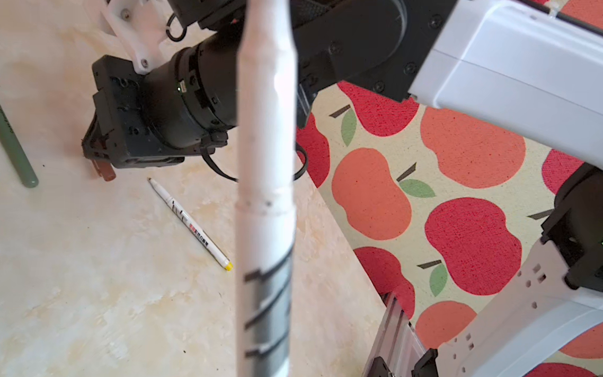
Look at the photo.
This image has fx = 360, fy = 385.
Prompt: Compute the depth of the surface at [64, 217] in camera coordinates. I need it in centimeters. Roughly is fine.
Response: about 28 centimeters

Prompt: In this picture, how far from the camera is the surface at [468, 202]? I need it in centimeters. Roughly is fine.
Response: about 70 centimeters

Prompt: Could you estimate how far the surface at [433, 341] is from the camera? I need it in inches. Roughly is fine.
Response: about 30 inches

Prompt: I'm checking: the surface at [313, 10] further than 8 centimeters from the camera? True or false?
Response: true

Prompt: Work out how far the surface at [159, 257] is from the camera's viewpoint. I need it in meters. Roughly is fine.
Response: about 0.33 meters

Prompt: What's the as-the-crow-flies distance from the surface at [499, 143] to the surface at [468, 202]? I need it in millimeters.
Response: about 106 millimeters

